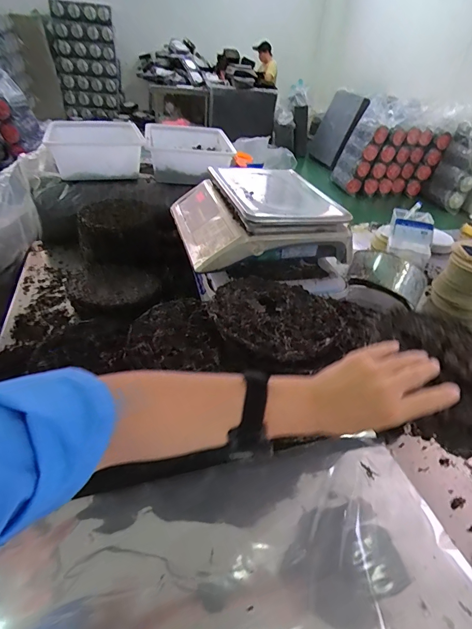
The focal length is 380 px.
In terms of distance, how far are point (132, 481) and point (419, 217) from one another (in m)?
1.203

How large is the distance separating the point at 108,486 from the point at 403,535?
0.419 m

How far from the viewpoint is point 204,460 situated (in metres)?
0.567

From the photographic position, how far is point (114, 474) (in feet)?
1.749

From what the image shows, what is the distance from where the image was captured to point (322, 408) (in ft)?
1.167

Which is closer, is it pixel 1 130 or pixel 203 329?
pixel 203 329

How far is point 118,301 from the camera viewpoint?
31.43 inches

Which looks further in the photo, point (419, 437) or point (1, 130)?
point (1, 130)

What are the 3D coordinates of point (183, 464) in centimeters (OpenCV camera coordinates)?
(-7.7, 22.4, 56.4)

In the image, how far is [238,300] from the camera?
58.7 cm

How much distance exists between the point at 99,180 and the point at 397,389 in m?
1.010

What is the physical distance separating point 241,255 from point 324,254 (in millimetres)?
203

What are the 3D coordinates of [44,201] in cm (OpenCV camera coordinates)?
(-52.2, -30.9, 103.1)

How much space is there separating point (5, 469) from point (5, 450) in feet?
0.036

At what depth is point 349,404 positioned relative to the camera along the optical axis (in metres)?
0.351

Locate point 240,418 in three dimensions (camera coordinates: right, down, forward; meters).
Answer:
(0.004, 0.096, 0.346)

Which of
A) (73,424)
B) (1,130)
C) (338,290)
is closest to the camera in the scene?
(73,424)

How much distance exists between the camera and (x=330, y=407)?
1.165 feet

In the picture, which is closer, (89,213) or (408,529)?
(408,529)

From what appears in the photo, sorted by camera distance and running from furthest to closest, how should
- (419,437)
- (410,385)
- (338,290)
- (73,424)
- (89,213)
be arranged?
(89,213), (338,290), (419,437), (410,385), (73,424)

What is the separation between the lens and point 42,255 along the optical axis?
1.029 metres

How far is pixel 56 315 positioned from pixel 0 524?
0.669 meters

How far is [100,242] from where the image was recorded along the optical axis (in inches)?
37.48
